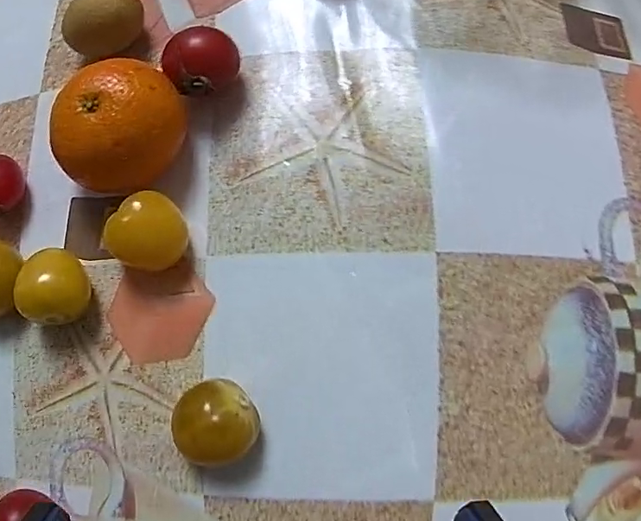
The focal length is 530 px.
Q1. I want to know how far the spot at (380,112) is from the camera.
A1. 153 millimeters

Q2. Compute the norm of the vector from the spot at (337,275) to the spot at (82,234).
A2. 78 millimeters

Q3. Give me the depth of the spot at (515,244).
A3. 142 millimeters

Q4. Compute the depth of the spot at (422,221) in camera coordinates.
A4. 145 millimeters

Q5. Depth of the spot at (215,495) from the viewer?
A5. 132 millimeters

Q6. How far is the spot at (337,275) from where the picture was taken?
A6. 143 millimeters

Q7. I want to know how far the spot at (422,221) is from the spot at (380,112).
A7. 35 millimeters

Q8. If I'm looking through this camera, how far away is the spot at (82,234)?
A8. 151 millimeters

